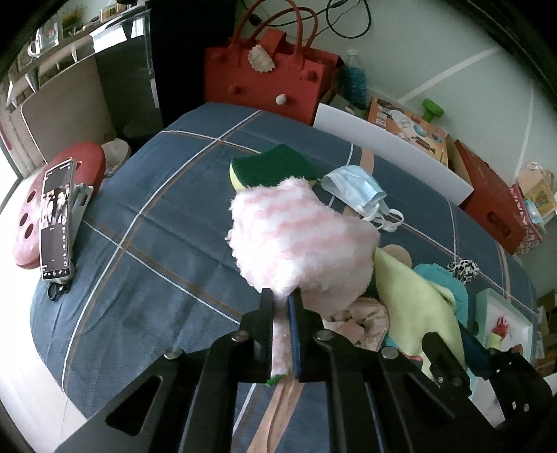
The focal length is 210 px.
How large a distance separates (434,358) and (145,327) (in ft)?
0.812

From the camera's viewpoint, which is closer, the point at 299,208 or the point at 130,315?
the point at 299,208

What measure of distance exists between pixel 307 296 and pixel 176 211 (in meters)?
0.187

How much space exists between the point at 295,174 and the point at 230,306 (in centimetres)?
16.6

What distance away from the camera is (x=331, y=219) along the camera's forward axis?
13.7 centimetres

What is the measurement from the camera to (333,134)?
15.90 inches

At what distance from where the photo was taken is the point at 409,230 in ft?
0.899

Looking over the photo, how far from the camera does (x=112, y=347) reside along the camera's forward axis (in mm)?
150

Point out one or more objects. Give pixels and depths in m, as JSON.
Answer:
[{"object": "fluffy pink-and-white striped sock", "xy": [299, 233], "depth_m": 0.129}]

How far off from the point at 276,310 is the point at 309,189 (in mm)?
89

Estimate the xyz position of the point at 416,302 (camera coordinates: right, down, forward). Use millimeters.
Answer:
(103, 47, 130)

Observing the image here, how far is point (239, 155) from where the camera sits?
0.291 meters

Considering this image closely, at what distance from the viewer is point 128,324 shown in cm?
16.7

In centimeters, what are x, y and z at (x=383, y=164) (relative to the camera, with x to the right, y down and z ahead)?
(19.8, -14.0, 34.6)

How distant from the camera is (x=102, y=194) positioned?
0.763 ft

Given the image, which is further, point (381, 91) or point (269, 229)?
point (381, 91)

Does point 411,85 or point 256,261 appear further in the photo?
point 411,85

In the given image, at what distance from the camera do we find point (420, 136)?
0.395 metres
